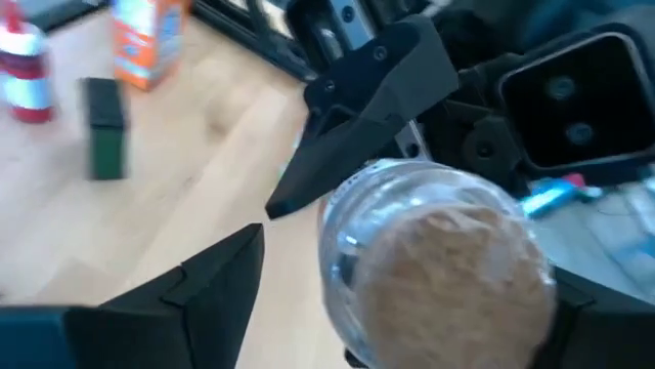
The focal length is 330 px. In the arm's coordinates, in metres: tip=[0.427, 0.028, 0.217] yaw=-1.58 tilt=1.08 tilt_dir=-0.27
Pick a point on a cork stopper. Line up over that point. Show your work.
Cork stopper: at (455, 285)
Going straight down, the gripper lands at: (214, 358)
Offset right in the picture ≈ -0.009 m, ignoring height (the point only appears right of the landing spot because of the viewpoint)
Offset up in the picture ≈ -0.032 m, ignoring height (the point only appears above the landing spot because of the viewpoint)
Picture right, in the arm's axes = (cos(yaw), sin(yaw)) = (cos(-1.58), sin(-1.58)) = (-0.009, -1.000)
Picture up, in the arm's axes = (-sin(yaw), cos(yaw)) = (1.000, -0.009)
Move = offset right × picture right + offset up × picture up = -0.009 × (-0.009, -1.000) + (-0.032) × (1.000, -0.009) = (-0.032, 0.009) m
New position = tip + move = (0.427, 0.028) + (-0.032, 0.009) = (0.395, 0.037) m
Distance to move = √((-0.032)² + 0.009²) = 0.033 m
Lined up to begin with (within 0.02 m)? 0.033 ≥ 0.02, so no
